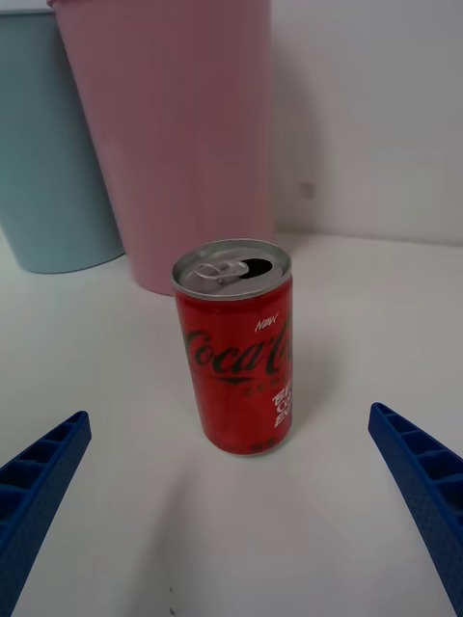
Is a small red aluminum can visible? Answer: Yes
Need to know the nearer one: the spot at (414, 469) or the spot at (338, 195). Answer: spot at (414, 469)
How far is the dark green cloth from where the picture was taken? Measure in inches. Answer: Not in the image
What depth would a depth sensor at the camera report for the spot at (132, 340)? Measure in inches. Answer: 11.6
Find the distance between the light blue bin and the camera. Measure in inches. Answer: 13.3
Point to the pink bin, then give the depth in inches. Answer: (168, 124), 10.4 inches
